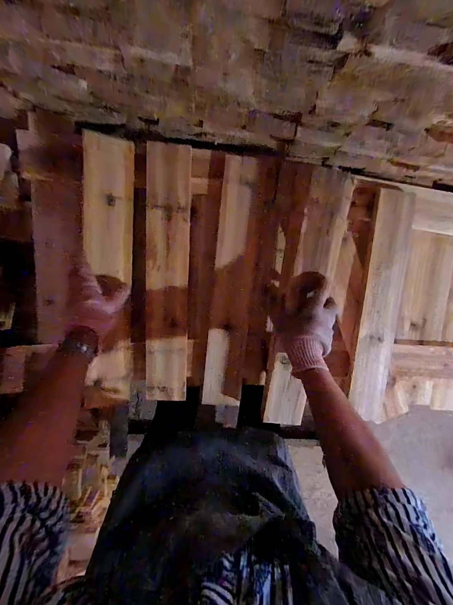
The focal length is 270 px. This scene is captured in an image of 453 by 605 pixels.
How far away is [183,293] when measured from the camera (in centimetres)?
56.3

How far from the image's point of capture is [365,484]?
1.036 ft

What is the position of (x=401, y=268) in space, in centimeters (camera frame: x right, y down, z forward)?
(36.9, -7.2, 54.9)

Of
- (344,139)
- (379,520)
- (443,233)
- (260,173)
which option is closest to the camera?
(379,520)

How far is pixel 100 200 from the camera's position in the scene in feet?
1.614

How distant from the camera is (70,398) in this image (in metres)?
0.409

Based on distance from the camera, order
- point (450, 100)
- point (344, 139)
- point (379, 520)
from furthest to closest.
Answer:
1. point (344, 139)
2. point (450, 100)
3. point (379, 520)

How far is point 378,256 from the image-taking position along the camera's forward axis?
54.4 centimetres

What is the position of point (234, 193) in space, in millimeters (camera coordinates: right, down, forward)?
(16, -221, 538)

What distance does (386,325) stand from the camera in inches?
22.32

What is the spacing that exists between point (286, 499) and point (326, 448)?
0.205 m

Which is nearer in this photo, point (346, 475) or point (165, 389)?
point (346, 475)

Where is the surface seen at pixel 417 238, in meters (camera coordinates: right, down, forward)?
(0.444, -0.149, 0.602)

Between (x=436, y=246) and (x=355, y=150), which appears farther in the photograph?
(x=436, y=246)

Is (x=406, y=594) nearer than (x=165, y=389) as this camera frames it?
Yes

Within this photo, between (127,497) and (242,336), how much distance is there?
13.83 inches

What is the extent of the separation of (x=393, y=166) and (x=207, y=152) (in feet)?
1.201

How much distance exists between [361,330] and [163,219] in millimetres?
476

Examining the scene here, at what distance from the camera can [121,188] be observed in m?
0.508

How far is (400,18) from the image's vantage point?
236 millimetres

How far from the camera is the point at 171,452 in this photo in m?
0.552

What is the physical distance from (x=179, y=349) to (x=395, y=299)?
480 millimetres

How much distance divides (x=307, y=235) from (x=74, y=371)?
0.454 meters
